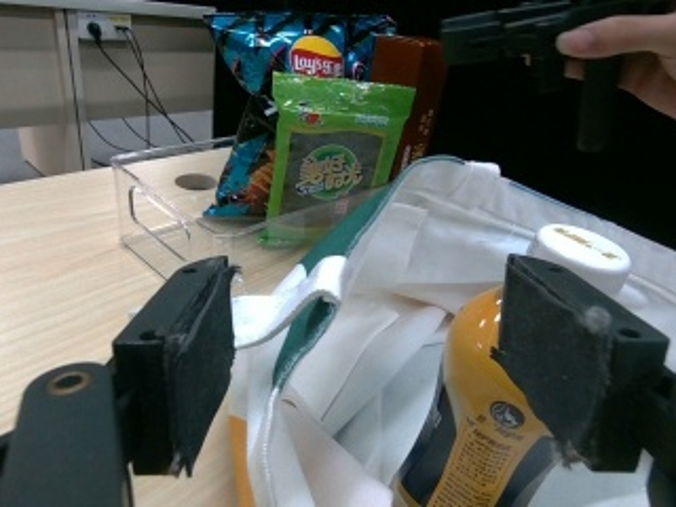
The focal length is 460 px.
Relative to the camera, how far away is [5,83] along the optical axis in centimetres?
131.5

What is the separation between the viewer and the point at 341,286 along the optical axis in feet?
0.581

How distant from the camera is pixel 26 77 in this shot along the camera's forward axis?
4.428ft

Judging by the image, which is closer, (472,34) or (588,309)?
(588,309)

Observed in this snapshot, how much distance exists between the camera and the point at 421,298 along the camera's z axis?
0.360 m

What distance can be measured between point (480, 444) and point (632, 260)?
22.7cm

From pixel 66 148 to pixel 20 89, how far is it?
256 mm

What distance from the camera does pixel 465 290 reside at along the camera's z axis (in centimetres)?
34.4

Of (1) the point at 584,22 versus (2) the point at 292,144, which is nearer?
(1) the point at 584,22

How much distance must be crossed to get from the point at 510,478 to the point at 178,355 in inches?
6.07

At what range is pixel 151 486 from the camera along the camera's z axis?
223mm

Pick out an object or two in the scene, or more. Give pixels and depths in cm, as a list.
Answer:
- bottle (474, 444): 17.2 cm

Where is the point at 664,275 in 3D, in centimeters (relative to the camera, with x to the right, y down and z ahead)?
(22.3, 1.5, 31.4)

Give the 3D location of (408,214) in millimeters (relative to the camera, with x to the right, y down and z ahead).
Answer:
(46, -26, 303)

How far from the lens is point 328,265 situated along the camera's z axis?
18.1 cm

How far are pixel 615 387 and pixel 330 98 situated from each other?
1.084 ft

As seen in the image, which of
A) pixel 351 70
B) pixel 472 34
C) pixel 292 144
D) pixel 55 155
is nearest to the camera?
pixel 472 34

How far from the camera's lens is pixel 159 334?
69mm
